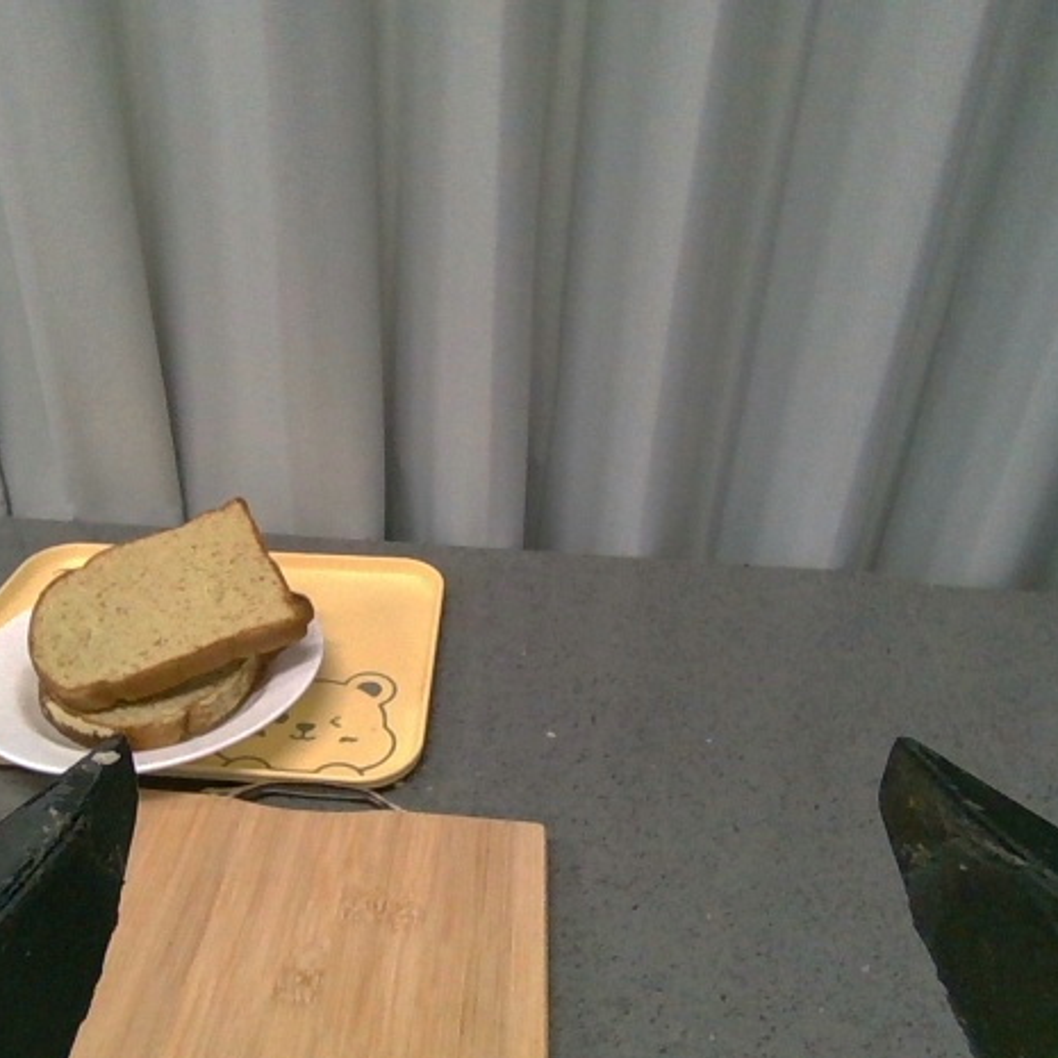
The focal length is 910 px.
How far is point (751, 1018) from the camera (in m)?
0.374
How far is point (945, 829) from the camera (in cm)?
8.9
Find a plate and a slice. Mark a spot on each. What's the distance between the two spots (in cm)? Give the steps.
Plate: at (7, 722), depth ~ 49.3 cm
Slice: at (183, 601), depth ~ 49.3 cm
Difference across the image ~ 11.7 cm
Depth difference = 49.3 - 49.3 = 0.0 cm
Total distance = sqrt(difference across the image**2 + depth difference**2) = sqrt(11.7**2 + 0.0**2) = 11.7 cm
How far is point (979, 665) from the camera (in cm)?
58.5
